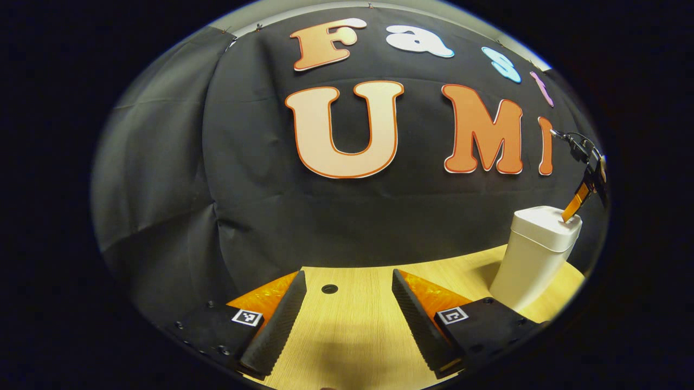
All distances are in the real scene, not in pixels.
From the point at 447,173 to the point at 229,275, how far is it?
0.737 metres

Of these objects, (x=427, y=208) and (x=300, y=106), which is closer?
(x=300, y=106)

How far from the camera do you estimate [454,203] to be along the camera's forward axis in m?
0.469

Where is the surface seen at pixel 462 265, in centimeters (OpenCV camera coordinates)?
(42.1, 27.4, 49.8)

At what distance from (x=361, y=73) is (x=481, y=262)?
0.831 meters

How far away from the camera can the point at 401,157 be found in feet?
1.437

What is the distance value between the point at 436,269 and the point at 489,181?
15.13 inches

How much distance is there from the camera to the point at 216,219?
38.6 centimetres

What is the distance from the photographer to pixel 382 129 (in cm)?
41.3

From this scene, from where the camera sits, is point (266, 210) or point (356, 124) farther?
point (266, 210)

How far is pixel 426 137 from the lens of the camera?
0.407 m

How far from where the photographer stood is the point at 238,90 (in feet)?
1.161

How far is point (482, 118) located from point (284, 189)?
2.175 feet

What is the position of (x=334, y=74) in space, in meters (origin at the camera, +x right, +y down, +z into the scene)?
(-0.040, -0.405, 0.368)

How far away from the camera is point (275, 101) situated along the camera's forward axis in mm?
425

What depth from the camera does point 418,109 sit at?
14.94 inches

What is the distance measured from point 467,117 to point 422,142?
17.9 centimetres

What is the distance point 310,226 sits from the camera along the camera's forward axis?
21.49 inches

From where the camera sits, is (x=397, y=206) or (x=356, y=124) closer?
(x=356, y=124)

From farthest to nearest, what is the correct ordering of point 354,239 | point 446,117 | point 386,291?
point 354,239 > point 386,291 > point 446,117

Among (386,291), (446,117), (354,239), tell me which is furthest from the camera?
(354,239)

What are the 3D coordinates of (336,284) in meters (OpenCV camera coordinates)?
(-0.037, 0.316, 0.511)

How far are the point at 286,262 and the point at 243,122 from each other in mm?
538
